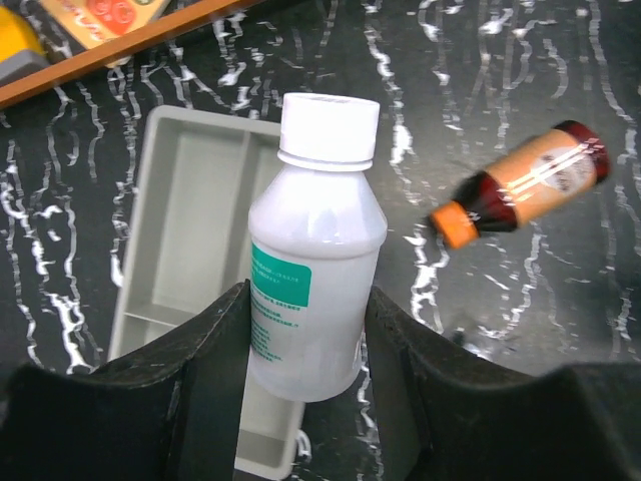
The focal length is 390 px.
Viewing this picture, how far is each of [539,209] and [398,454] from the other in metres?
0.193

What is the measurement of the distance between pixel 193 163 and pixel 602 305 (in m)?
0.306

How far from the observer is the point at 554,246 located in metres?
0.265

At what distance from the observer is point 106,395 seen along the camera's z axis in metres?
0.044

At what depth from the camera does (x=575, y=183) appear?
22.5 cm

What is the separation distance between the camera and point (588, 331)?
0.263m

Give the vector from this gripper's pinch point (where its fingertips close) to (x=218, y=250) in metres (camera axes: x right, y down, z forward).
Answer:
(-0.070, -0.014, 0.150)

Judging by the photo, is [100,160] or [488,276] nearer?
[488,276]

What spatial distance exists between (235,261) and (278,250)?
0.574 ft

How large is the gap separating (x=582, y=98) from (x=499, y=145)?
0.061 metres

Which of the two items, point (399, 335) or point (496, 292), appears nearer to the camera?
point (399, 335)

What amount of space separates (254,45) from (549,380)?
0.307 meters

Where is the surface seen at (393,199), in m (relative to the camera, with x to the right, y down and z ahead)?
(0.057, -0.031, 0.280)

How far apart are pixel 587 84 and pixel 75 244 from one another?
1.301 feet

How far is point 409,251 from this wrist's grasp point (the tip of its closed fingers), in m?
0.148

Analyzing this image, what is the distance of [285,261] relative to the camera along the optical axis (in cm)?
11.6

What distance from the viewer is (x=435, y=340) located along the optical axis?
92 mm

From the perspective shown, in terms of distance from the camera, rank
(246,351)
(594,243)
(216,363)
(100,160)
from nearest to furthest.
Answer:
(216,363)
(246,351)
(594,243)
(100,160)

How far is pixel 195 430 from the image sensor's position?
77 millimetres

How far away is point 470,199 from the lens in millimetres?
241

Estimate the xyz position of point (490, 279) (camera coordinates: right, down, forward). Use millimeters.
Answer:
(123, 25, 272)

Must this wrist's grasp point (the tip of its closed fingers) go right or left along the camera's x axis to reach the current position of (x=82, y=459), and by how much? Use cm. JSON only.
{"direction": "left", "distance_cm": 2.5}

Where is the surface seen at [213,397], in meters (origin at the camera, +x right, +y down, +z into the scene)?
(-0.023, 0.035, 0.090)

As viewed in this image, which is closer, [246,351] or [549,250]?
[246,351]

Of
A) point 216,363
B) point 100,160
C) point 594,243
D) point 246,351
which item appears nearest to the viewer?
point 216,363

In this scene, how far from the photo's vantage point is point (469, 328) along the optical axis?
275 millimetres

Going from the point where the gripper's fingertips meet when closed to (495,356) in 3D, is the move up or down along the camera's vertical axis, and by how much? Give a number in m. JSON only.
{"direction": "down", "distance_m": 0.060}
